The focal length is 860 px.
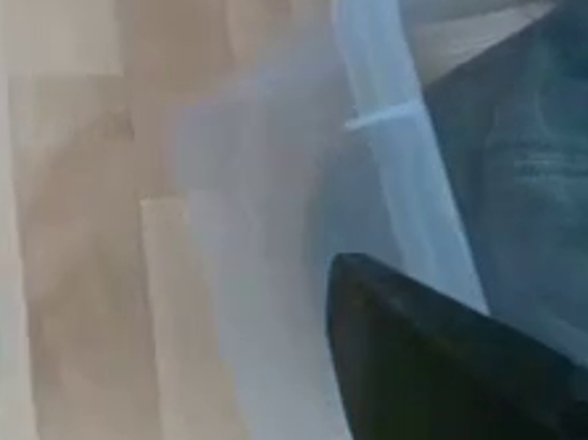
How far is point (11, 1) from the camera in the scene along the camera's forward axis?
0.303m

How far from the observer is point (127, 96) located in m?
0.326

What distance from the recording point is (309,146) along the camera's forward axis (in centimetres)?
27.4

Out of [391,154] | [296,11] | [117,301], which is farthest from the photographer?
[296,11]

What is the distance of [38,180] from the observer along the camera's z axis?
0.987 ft

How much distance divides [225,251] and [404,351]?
252 mm

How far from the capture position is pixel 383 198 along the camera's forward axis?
0.207m

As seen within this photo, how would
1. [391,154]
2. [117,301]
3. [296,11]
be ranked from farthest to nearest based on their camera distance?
[296,11] → [117,301] → [391,154]

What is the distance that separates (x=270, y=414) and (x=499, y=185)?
0.131m

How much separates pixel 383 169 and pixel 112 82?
15.8cm

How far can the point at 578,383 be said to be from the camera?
8.0cm

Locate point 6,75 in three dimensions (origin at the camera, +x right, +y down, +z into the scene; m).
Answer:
(-0.105, -0.053, 0.299)

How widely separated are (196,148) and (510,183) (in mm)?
123

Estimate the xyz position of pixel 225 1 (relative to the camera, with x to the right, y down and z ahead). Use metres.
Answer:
(-0.029, -0.091, 0.356)

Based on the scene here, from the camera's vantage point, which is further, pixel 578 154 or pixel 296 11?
pixel 296 11

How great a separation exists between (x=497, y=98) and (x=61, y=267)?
156 millimetres

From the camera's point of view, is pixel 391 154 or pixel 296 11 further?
pixel 296 11

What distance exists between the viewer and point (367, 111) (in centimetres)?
20.0

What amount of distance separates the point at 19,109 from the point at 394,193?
6.31 inches

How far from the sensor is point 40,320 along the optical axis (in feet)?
0.970

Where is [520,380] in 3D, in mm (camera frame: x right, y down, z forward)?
(18, 13, 79)

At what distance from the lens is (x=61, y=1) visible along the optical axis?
314 mm

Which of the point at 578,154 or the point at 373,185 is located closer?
the point at 373,185
